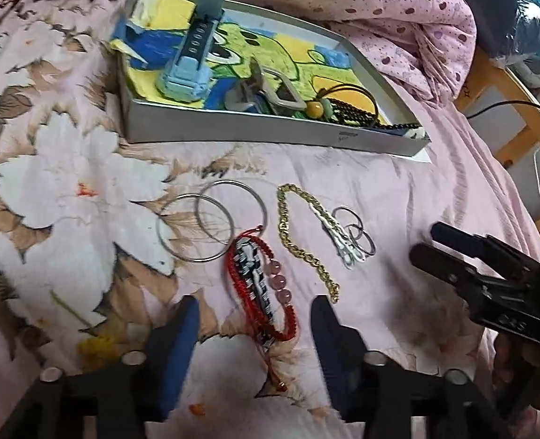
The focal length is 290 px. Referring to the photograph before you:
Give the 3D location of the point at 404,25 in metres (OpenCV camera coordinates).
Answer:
(0.282, -0.398, 0.449)

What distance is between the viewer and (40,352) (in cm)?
7.4

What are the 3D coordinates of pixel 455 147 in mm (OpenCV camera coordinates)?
(319, -124, 412)

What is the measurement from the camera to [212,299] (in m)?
0.139

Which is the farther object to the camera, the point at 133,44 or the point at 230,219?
the point at 133,44

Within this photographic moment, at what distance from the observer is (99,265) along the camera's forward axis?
0.397 ft

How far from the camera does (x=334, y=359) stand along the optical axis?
84 mm

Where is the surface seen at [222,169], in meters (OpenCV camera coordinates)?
(-0.031, -0.033, 0.189)

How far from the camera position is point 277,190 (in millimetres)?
201

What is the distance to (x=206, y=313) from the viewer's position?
0.133 meters

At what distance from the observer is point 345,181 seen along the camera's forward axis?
0.797 feet

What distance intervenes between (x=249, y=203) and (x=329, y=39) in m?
0.389

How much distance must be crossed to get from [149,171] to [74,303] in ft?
0.300

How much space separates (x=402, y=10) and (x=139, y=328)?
54.6cm

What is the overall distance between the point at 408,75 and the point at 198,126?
49.3 cm

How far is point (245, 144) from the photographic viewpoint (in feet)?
0.701

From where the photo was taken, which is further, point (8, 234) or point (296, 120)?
point (296, 120)

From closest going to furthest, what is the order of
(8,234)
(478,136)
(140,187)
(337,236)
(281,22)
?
(8,234) < (140,187) < (337,236) < (281,22) < (478,136)

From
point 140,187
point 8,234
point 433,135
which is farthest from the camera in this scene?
point 433,135

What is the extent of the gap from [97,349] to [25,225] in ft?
0.247

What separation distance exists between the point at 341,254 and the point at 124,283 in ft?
0.460

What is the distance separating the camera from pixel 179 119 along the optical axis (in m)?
0.170
